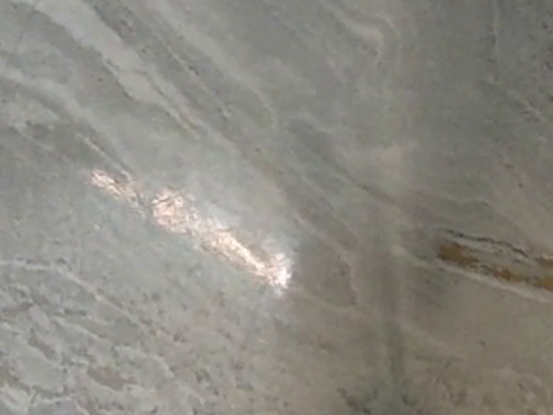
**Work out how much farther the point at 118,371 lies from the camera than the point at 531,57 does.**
approx. 2.8 cm

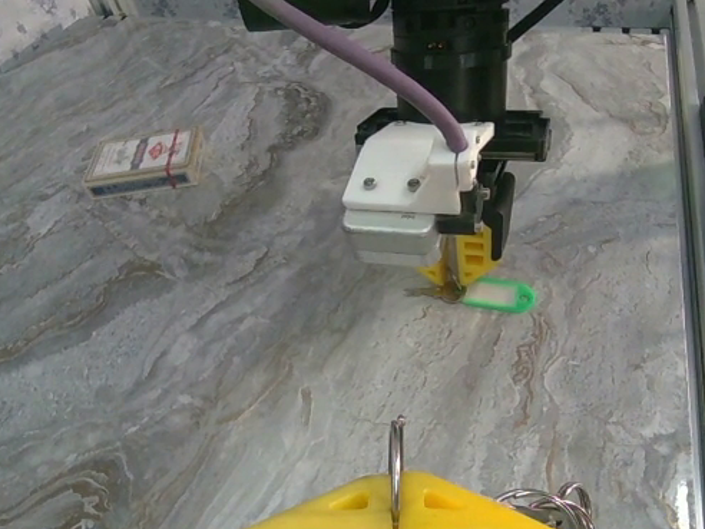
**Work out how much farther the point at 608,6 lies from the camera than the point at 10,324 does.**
approx. 24.0 cm

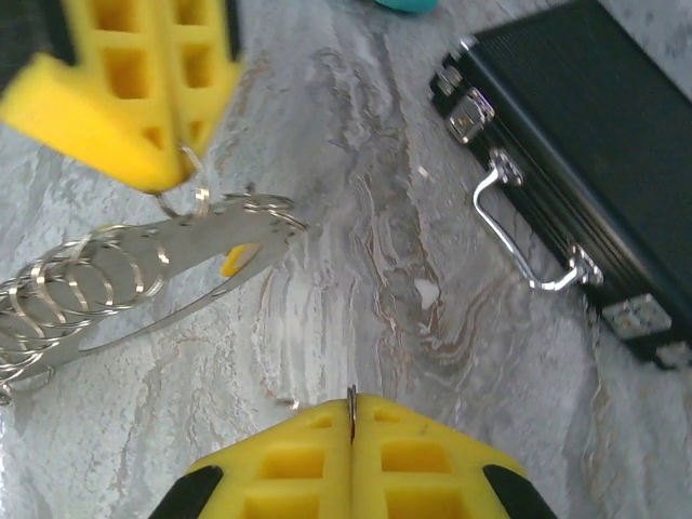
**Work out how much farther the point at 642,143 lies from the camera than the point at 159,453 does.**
approx. 12.2 cm

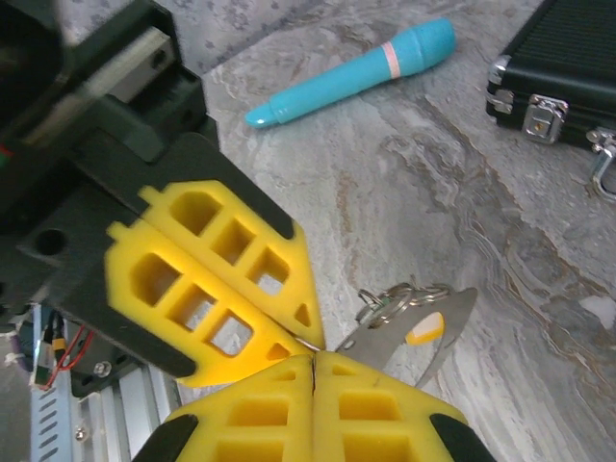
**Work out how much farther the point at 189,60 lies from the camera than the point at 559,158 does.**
approx. 26.4 cm

